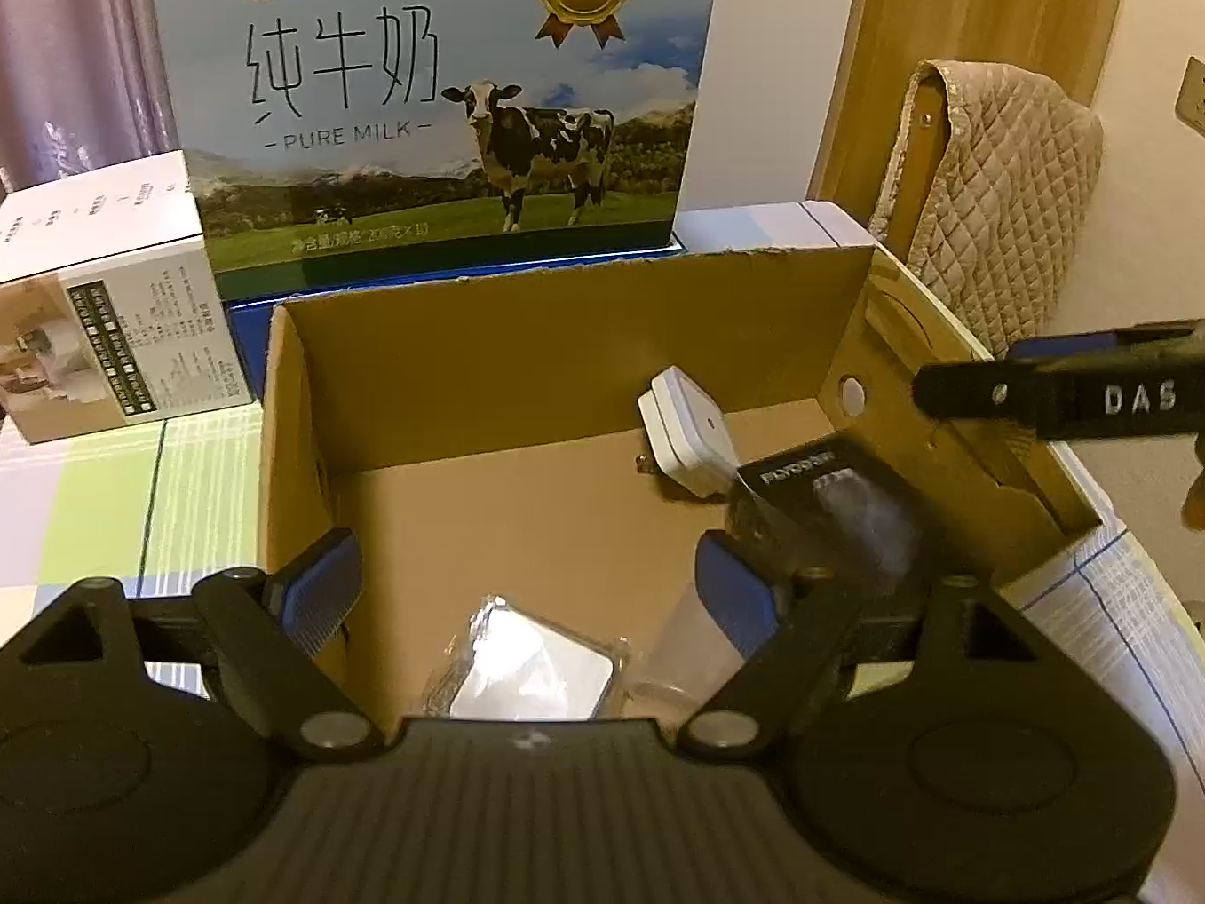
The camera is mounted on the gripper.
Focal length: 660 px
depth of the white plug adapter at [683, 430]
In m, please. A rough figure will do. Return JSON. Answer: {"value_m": 0.34}
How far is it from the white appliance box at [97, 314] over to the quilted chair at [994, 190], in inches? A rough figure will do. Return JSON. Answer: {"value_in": 33}
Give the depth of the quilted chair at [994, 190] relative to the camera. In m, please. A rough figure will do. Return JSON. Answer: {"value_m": 0.59}
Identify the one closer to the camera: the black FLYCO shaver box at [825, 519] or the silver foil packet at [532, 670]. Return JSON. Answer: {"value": "silver foil packet"}
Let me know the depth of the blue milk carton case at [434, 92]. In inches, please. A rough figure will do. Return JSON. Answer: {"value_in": 11}
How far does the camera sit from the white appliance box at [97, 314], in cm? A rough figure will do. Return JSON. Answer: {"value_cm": 32}
